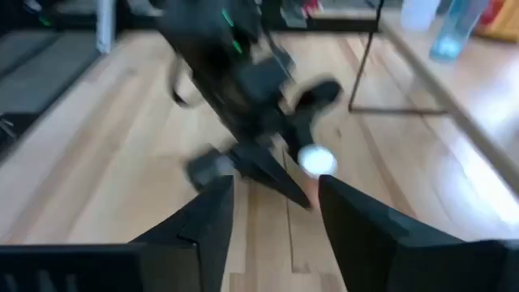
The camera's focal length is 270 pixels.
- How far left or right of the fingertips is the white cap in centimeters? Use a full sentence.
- Relative to the jaws, the side-to-side position of the white cap is 3.7 cm to the right.
